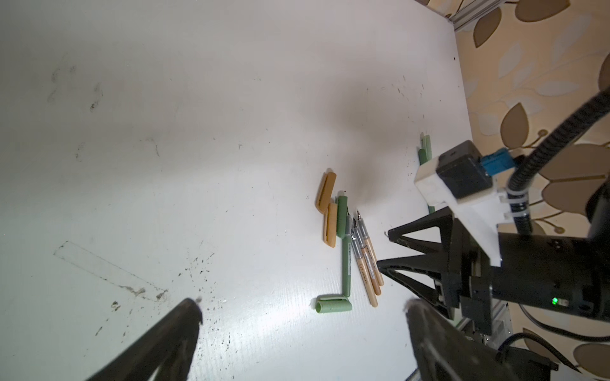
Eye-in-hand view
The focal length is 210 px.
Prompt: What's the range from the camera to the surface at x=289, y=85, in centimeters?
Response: Approximately 29.6 centimeters

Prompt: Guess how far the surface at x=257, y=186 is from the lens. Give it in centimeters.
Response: Approximately 25.7 centimeters

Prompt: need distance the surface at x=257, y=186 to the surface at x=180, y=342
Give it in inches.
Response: Approximately 7.3 inches

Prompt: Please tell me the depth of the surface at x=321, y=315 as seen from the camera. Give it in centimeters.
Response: Approximately 28.7 centimeters

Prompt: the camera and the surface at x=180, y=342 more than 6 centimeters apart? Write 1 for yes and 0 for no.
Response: 1

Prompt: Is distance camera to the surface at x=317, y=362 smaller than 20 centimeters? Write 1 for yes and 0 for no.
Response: 0

